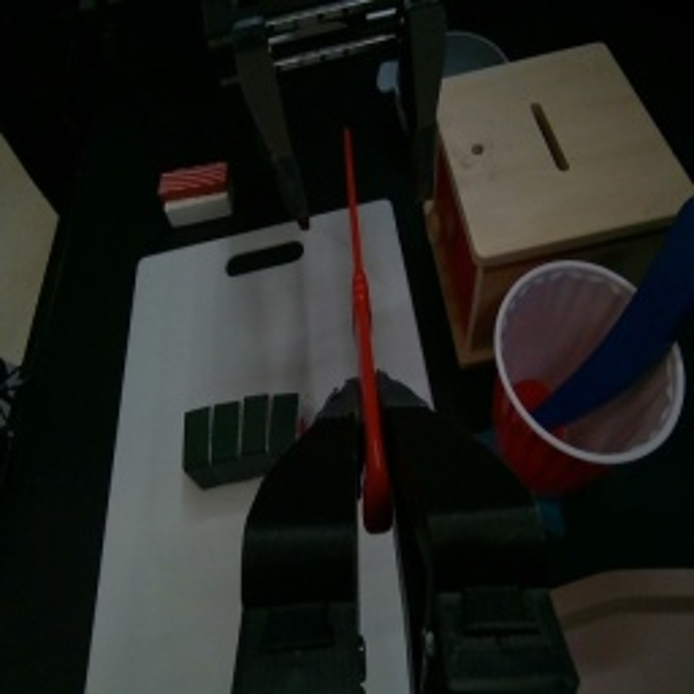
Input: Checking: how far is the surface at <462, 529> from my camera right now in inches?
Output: It's 2.8 inches away.
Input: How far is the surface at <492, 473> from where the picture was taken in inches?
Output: It's 3.3 inches away.
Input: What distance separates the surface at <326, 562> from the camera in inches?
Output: Roughly 2.8 inches.
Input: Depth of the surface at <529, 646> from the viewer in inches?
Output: It's roughly 2.6 inches from the lens.
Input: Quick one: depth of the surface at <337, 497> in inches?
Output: I'd estimate 3.1 inches.
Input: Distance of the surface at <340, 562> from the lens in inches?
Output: Estimated at 2.8 inches.
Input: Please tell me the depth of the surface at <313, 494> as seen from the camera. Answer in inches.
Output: About 3.2 inches.
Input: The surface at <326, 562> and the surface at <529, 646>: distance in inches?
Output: Roughly 1.3 inches.
